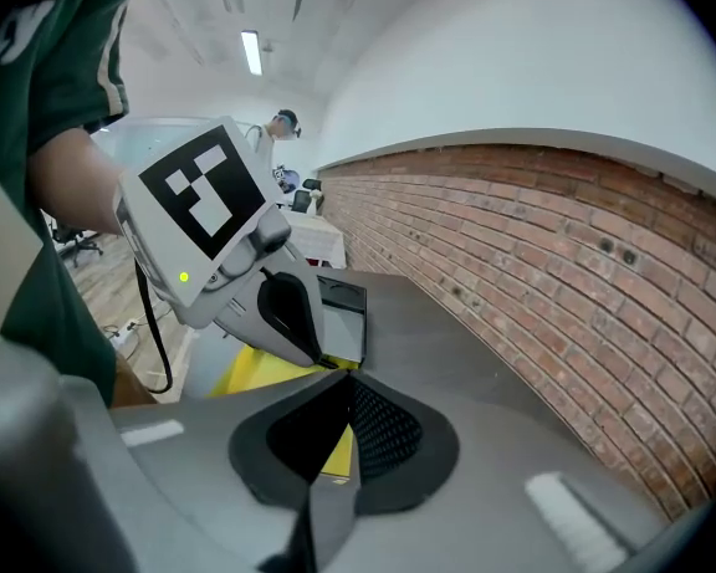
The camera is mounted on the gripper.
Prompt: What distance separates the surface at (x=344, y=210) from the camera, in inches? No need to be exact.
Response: 75 in.

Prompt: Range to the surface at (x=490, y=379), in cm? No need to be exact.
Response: 43 cm.

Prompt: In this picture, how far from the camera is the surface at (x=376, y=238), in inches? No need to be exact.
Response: 52 in.

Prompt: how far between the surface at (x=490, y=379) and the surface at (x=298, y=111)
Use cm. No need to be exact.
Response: 477 cm.

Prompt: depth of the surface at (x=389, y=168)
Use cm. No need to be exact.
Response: 119 cm.

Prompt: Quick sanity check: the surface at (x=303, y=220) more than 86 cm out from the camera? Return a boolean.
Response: True

